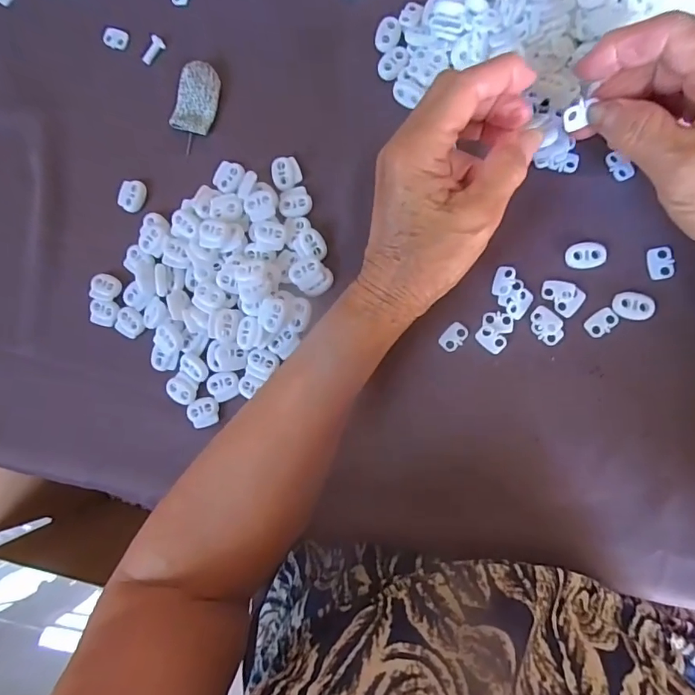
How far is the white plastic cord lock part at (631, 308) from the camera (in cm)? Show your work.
Endpoints: (612, 301), (655, 310)
True size ~ 2.6 cm
Apparent size = sqrt((655 - 612)**2 + (310 - 301)**2) = 44 px
Focal length ~ 470 px
Distance = focal length * true size / apparent size = 470 * 2.6 / 44 = 27.8 cm
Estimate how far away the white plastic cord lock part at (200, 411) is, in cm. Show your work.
Endpoints: (186, 413), (219, 413)
True size ~ 2.3 cm
Apparent size = 219 - 186 = 33 px
Distance = focal length * true size / apparent size = 470 * 2.3 / 33 = 32.8 cm
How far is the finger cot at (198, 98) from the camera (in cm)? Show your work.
Endpoints: (206, 62), (188, 133)
True size ~ 5.1 cm
Apparent size = sqrt((206 - 188)**2 + (133 - 62)**2) = 73 px
Distance = focal length * true size / apparent size = 470 * 5.1 / 73 = 32.8 cm
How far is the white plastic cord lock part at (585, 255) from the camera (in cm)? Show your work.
Endpoints: (564, 255), (607, 255)
True size ~ 2.6 cm
Apparent size = 607 - 564 = 43 px
Distance = focal length * true size / apparent size = 470 * 2.6 / 43 = 28.4 cm
